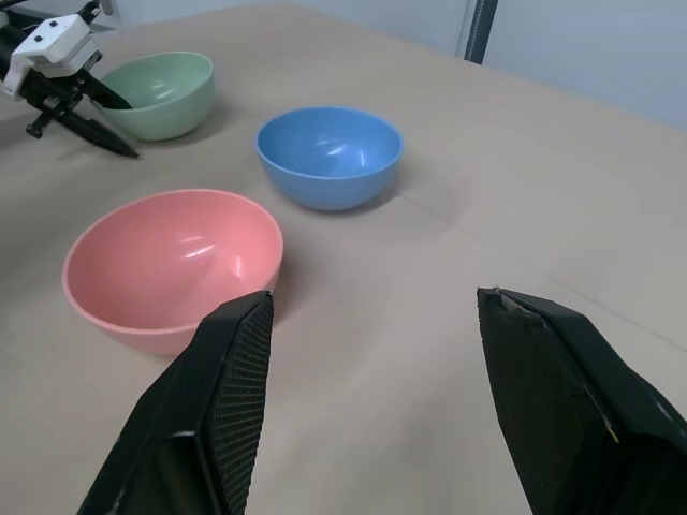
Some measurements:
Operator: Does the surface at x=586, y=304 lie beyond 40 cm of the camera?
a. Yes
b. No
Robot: b. No
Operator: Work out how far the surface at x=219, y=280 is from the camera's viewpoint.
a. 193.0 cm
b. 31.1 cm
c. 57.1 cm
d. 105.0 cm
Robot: b. 31.1 cm
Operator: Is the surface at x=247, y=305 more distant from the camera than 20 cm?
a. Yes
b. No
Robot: b. No
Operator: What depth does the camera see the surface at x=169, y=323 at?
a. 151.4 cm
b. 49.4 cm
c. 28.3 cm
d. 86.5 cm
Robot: c. 28.3 cm
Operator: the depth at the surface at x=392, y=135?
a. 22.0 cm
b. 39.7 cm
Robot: b. 39.7 cm
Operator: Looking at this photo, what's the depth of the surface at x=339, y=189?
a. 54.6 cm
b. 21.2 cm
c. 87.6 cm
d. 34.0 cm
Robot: d. 34.0 cm
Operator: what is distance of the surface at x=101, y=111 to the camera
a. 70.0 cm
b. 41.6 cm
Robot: b. 41.6 cm
